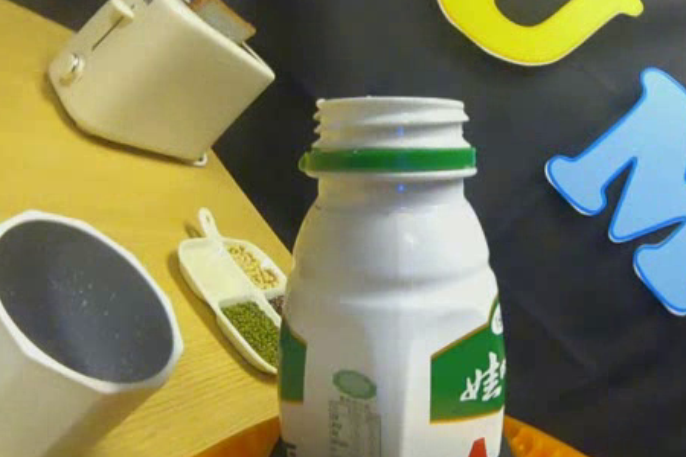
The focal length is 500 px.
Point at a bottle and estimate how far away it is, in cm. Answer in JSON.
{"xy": [392, 329], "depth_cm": 9.3}
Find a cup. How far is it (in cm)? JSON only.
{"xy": [60, 325], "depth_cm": 16.6}
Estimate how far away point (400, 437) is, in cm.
9.6
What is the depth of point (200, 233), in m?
0.487
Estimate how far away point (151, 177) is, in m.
0.495
